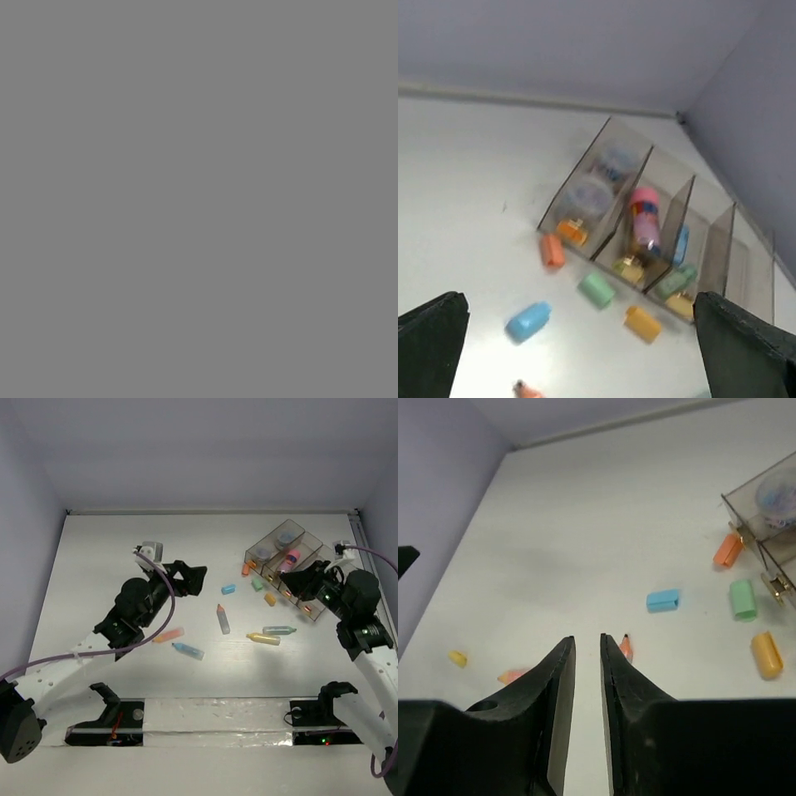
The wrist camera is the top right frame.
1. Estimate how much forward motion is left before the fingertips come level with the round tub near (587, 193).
Along where the gripper points, the separation between its tips and the round tub near (587, 193) is 29.3 cm.
